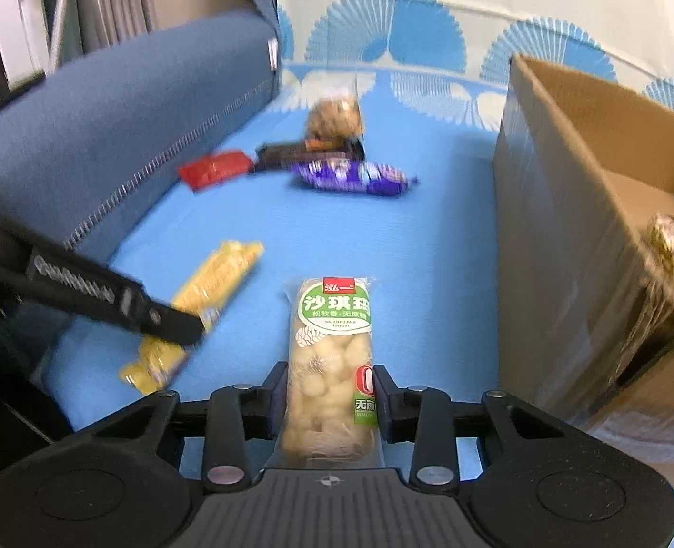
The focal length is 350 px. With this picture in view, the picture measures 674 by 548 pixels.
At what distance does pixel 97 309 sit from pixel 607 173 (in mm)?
462

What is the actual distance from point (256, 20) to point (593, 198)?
611mm

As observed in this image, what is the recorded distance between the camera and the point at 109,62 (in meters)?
0.261

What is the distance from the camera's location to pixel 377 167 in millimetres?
313

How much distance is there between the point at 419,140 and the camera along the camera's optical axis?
16.03 inches

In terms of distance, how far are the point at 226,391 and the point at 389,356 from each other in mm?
128

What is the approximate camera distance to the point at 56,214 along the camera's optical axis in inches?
8.44

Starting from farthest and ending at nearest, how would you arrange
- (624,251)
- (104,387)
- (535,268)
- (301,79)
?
1. (301,79)
2. (104,387)
3. (535,268)
4. (624,251)

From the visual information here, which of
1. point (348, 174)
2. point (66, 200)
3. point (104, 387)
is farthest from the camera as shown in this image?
point (348, 174)

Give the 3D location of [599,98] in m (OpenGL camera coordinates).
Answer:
(0.275, 0.187, -0.262)

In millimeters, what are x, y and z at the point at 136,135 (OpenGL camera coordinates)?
(-194, 137, -289)

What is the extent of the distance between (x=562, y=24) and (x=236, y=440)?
702 millimetres

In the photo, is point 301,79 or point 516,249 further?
point 301,79

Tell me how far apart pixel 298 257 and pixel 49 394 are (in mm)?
215

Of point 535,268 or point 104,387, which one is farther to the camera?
point 104,387

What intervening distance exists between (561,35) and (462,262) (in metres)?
0.519

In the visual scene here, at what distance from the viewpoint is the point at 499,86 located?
1.636ft

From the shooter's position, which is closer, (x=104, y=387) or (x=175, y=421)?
(x=175, y=421)

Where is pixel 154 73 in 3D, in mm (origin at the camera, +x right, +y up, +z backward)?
(-190, 214, -296)

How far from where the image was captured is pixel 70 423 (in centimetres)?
16.6

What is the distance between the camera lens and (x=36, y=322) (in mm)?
187

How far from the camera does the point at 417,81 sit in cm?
52.8

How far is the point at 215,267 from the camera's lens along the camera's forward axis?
8.39 inches
